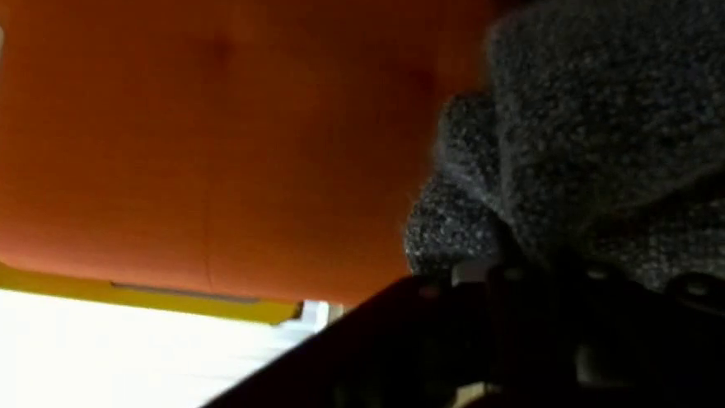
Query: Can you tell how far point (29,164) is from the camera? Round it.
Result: 20 in
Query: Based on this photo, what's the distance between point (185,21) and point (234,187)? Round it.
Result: 6 in
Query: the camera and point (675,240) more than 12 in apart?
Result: no
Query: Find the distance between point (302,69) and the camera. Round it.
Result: 20 in
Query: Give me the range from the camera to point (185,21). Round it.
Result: 20 in
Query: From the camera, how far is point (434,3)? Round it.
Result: 21 in
